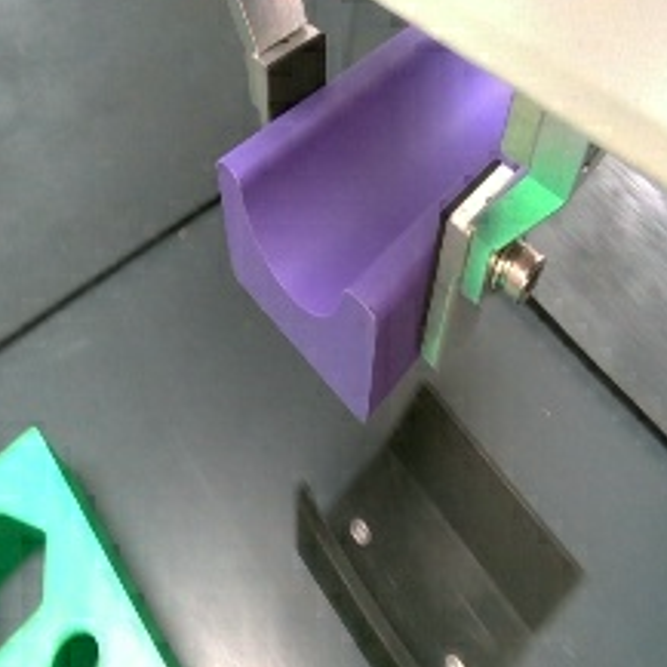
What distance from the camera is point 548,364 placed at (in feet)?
1.160

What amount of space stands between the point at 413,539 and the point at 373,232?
0.177 metres

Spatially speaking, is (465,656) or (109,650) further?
(465,656)

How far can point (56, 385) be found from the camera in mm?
320

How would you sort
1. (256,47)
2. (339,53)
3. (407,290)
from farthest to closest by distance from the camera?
(339,53)
(256,47)
(407,290)

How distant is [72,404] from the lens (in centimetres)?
31.5

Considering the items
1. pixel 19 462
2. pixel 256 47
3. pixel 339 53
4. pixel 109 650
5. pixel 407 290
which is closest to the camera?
pixel 407 290

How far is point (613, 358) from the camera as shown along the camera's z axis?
341mm

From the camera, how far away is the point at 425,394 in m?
0.296

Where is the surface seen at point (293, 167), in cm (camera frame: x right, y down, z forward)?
(-1.2, -3.8, 14.9)

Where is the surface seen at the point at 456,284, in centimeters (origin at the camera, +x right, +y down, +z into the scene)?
(3.0, -0.9, 11.8)

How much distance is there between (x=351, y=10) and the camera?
43.7cm

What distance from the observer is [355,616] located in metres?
0.237

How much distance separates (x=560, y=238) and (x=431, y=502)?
0.591ft

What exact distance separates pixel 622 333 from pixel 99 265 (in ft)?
1.235

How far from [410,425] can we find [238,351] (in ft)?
0.415

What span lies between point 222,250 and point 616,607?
0.323m

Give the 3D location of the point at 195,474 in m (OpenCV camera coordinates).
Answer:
(-0.087, 0.067, 0.301)

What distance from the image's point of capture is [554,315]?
1.177ft

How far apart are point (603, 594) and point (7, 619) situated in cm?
34.4

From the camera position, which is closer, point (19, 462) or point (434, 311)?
point (434, 311)

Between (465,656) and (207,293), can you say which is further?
(207,293)

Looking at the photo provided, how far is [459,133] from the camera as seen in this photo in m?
0.181
